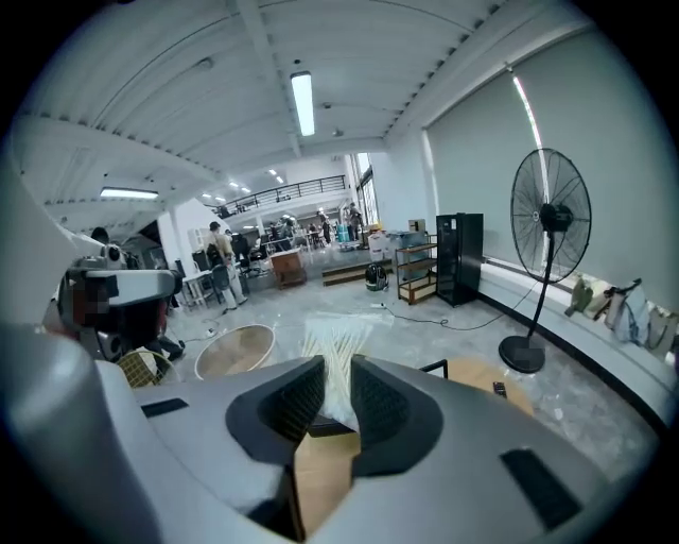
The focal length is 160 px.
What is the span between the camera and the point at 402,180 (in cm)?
290.8

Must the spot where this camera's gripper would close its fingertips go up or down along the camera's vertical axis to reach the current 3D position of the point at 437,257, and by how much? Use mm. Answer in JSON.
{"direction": "up", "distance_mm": 281}

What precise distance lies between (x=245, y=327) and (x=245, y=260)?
298.9 centimetres

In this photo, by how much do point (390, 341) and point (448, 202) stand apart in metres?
2.303

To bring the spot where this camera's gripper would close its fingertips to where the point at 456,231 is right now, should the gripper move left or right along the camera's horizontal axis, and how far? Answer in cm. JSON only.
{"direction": "right", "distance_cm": 124.5}

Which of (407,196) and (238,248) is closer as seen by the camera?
(407,196)

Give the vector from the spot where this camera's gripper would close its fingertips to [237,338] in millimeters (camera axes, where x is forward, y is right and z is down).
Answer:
(1042, -865, 478)

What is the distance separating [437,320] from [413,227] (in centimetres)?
190.6

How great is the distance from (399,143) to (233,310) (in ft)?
15.194

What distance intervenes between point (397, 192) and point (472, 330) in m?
3.150

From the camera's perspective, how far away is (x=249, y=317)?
7.689 feet

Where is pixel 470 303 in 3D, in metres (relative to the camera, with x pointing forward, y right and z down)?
(1.678, 1.647, 0.356)

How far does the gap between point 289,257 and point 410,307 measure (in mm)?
2437

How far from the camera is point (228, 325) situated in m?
2.156

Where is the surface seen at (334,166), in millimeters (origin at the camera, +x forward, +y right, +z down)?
(4308, -188, -3335)

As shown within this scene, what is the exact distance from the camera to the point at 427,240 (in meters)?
2.516

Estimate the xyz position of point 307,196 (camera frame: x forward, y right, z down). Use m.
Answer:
(4.493, -1.027, -2.413)

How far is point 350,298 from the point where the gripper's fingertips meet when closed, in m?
2.381

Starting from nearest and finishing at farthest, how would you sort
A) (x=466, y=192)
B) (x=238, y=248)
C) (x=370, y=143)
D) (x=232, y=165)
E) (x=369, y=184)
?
(x=466, y=192) < (x=232, y=165) < (x=370, y=143) < (x=238, y=248) < (x=369, y=184)

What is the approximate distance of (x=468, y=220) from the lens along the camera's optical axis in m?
1.378

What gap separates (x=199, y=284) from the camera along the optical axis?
3003 millimetres

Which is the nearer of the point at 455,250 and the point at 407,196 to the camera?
the point at 455,250

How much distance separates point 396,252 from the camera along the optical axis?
1991 millimetres

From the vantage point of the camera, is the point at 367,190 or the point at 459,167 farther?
the point at 367,190

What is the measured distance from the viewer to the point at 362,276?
3193 millimetres

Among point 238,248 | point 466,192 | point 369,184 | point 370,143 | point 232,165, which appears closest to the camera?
point 466,192

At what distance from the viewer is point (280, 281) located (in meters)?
3.341
